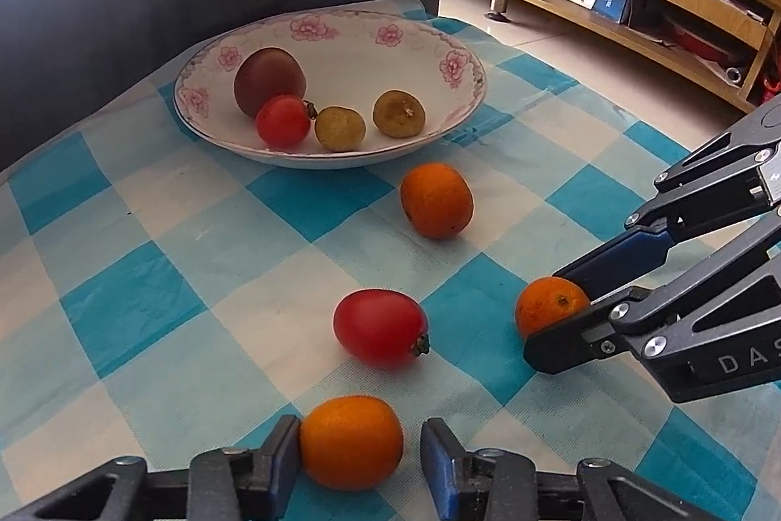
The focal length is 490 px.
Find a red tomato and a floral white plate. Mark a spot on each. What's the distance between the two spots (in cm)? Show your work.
Red tomato: pixel (381, 325), depth ~ 16.9 cm
Floral white plate: pixel (351, 57), depth ~ 30.5 cm
Difference in the image plane ~ 18.3 cm
Depth difference = 30.5 - 16.9 = 13.6 cm
Straight-line distance = sqrt(difference in the image plane**2 + depth difference**2) = sqrt(18.3**2 + 13.6**2) = 22.8 cm
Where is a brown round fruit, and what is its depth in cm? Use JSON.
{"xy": [398, 116], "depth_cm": 24.5}
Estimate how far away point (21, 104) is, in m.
0.223
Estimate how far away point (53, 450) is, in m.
0.158
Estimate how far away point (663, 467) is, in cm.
15.7
